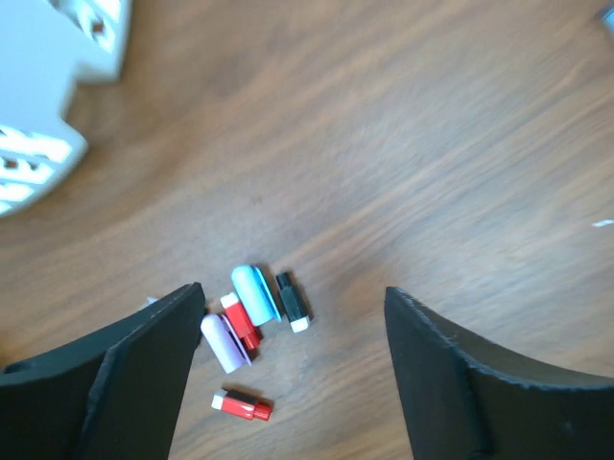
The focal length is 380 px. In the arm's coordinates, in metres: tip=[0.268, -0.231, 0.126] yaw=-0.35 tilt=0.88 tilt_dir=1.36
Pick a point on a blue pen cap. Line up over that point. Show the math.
Blue pen cap: at (250, 287)
Spot straight below the gripper: (326, 273)
Gap right in the picture ≈ -0.048 m
Gap up in the picture ≈ -0.009 m
Picture right, in the arm's axes = (cos(yaw), sin(yaw)) = (cos(-0.35), sin(-0.35)) = (0.939, -0.343)
Picture up, in the arm's axes = (-sin(yaw), cos(yaw)) = (0.343, 0.939)
Move = gap right * picture right + gap up * picture up = -0.048 * (0.939, -0.343) + (-0.009) * (0.343, 0.939) = (-0.048, 0.008) m
New position = tip + move = (0.268, -0.231) + (-0.048, 0.008) = (0.220, -0.223) m
Distance to move = sqrt((-0.048)^2 + 0.008^2) = 0.049 m
Lined up to begin with (within 0.02 m)? 0.049 >= 0.02, so no
